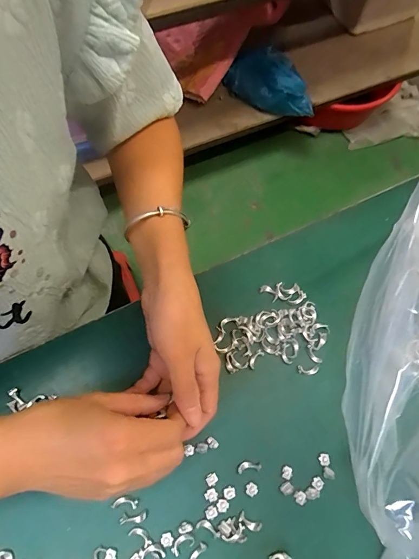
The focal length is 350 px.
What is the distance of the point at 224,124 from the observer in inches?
42.67

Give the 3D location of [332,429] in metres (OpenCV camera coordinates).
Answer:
(0.109, 0.133, 0.315)

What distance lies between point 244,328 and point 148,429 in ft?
0.445

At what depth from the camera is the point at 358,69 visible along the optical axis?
1.265 metres

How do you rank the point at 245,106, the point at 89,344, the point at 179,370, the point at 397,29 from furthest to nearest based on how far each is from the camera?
1. the point at 397,29
2. the point at 245,106
3. the point at 89,344
4. the point at 179,370

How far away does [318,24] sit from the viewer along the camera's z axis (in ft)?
4.290

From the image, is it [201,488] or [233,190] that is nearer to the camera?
[201,488]

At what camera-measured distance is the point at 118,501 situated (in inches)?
11.18

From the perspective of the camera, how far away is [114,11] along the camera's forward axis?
216 millimetres

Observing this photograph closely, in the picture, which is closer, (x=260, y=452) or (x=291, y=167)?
(x=260, y=452)

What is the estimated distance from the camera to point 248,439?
1.022ft

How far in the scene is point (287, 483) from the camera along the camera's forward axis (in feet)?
0.970

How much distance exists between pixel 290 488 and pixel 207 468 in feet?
0.234

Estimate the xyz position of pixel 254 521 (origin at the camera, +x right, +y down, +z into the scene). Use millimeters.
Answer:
(36, 196, 287)

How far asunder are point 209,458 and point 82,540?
11.4 cm

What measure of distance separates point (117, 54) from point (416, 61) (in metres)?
1.402

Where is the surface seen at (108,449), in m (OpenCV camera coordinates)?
(-0.061, 0.103, 0.215)

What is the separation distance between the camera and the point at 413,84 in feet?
4.554

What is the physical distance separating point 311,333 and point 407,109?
1.391 m

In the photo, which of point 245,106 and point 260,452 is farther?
point 245,106

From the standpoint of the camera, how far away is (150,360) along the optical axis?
0.302 meters

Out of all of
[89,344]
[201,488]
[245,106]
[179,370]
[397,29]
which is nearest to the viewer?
[179,370]

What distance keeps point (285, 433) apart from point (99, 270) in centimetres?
28.4
